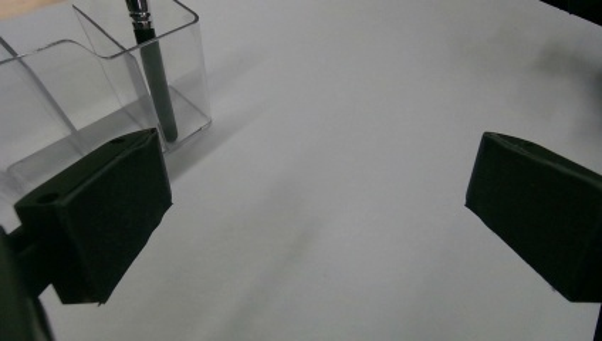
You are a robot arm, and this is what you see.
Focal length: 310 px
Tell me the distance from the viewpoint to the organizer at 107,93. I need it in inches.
around 6.1 inches
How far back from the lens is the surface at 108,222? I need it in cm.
around 6.4 centimeters
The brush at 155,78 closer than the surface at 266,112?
yes
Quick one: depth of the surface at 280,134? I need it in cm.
around 24.6 centimeters
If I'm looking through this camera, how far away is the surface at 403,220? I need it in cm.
around 21.7 centimeters
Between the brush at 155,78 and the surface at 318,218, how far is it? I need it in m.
around 0.131 meters
